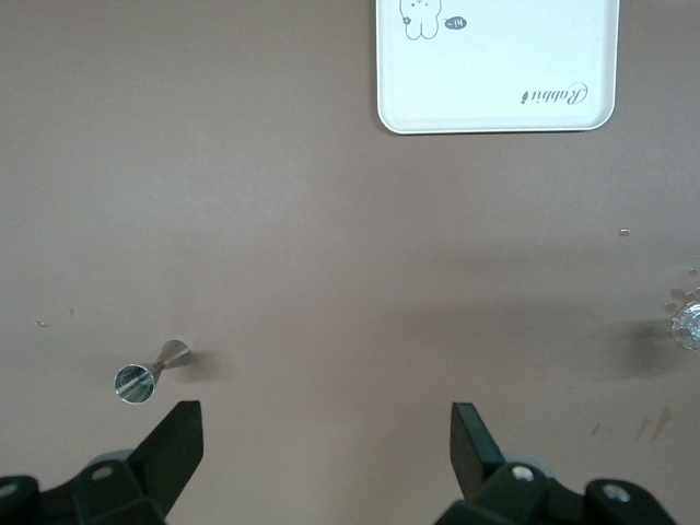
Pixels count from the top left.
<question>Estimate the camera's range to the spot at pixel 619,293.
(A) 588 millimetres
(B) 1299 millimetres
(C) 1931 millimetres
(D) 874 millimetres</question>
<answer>(A)</answer>
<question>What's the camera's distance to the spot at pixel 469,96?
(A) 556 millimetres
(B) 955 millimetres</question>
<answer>(A)</answer>
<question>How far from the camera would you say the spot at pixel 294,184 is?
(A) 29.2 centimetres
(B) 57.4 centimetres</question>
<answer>(B)</answer>
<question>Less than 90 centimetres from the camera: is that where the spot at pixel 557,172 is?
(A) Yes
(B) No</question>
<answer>(A)</answer>
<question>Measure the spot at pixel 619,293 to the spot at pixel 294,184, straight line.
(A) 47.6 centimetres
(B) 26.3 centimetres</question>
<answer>(A)</answer>
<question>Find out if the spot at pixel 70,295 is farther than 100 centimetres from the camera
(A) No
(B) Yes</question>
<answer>(A)</answer>
